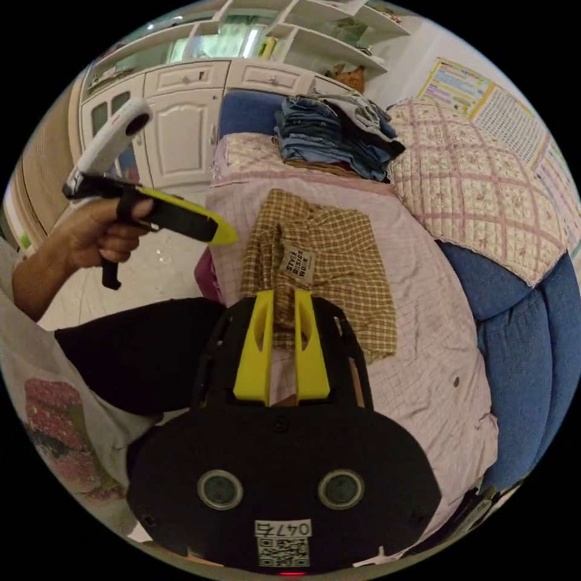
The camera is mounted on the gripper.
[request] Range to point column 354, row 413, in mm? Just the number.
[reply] 47
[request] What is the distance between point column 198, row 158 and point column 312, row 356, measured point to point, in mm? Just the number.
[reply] 1330
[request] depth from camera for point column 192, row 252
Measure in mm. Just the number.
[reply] 867
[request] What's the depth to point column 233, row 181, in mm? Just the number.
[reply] 336
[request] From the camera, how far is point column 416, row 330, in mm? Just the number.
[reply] 278
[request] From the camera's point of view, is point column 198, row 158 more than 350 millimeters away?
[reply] Yep.
